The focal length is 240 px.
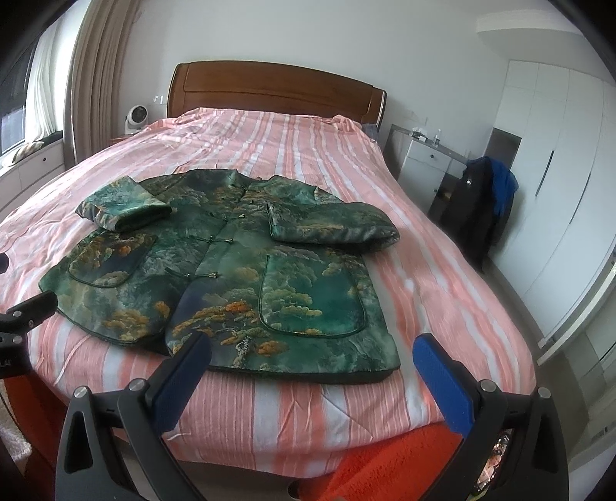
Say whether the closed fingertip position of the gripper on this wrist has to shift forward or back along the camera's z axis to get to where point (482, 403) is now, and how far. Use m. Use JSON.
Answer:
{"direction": "back", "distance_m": 0.075}

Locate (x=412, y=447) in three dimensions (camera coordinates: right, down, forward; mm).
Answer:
(128, 231, 215)

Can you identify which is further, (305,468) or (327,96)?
(327,96)

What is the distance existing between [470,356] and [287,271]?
0.345 meters

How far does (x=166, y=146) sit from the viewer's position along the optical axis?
884 millimetres

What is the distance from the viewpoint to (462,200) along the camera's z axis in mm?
1491

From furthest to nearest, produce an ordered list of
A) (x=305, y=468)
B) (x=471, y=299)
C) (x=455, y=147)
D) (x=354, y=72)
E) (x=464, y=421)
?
(x=455, y=147)
(x=354, y=72)
(x=471, y=299)
(x=305, y=468)
(x=464, y=421)

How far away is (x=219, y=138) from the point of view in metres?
1.130

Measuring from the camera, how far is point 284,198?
1.955 feet

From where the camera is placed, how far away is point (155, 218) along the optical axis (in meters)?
0.397

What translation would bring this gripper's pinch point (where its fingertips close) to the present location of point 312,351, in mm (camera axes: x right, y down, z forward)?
(0, 61, 128)

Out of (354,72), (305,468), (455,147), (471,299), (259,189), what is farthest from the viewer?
(455,147)

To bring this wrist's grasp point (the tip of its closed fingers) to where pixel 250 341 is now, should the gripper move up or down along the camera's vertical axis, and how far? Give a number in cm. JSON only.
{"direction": "down", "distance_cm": 4.8}

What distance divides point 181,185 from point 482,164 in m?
1.859

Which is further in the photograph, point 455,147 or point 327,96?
point 455,147

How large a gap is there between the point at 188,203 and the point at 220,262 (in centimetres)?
24.3

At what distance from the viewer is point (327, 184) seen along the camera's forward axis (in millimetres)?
828

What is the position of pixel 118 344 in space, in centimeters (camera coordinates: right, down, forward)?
(-22.6, 9.3, 19.9)

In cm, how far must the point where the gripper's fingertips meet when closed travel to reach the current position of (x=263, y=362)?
13.3

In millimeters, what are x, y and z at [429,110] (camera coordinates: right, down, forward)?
(1149, -1494, 1723)

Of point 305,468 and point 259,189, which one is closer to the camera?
point 305,468

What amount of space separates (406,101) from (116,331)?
2.444 m

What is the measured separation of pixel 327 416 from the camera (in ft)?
0.762

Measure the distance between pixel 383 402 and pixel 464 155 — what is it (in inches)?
107.60

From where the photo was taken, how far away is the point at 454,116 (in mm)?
1738

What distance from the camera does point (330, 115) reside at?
5.450 feet

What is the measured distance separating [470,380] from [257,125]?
1.689 metres
